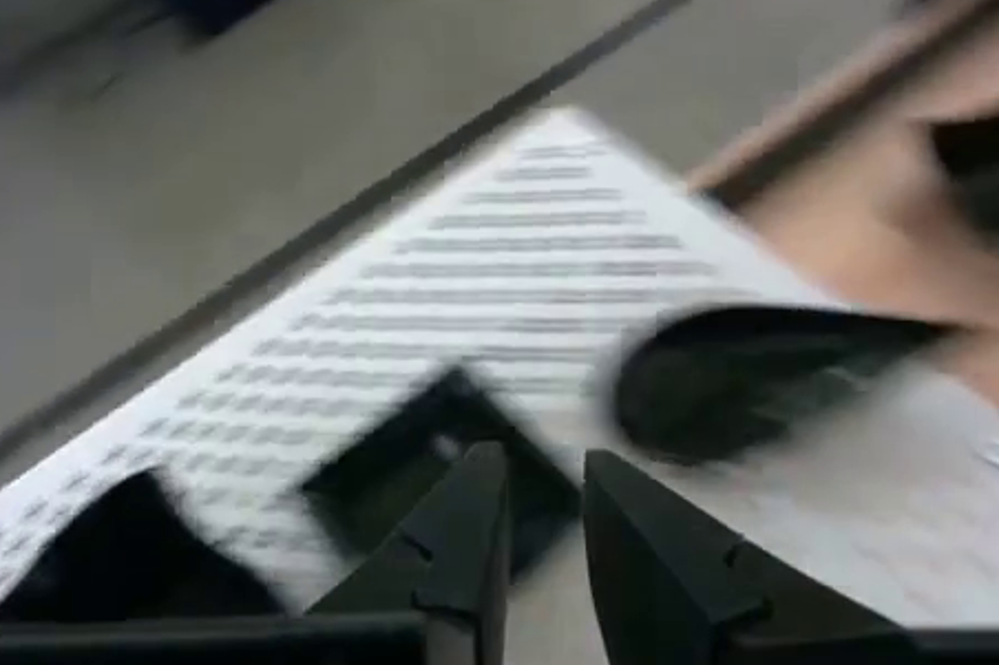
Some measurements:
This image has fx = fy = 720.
**Question:** To grab the square plate at (414,456), do I steer left or right?
(A) left
(B) right
**Answer:** A

**Question:** Camera-to-platform at (502,259) range?
(A) 122.6 cm
(B) 55.9 cm
(C) 269.2 cm
(D) 25.5 cm
**Answer:** D

**Question:** How far laterally do the gripper fingers have to travel to be aligned with the platform at (502,259) in centimeters?
**Answer:** Left 0.5 cm

**Question:** Tell the distance of the fingers tips to the teardrop plate at (759,370).
(A) 22.8 cm
(B) 49.8 cm
(C) 10.4 cm
**Answer:** C

**Question:** In gripper-forward terms, how far away is the square plate at (414,456) from the tips?
(A) 8.4 cm
(B) 4.9 cm
(C) 2.9 cm
(D) 1.7 cm
**Answer:** A

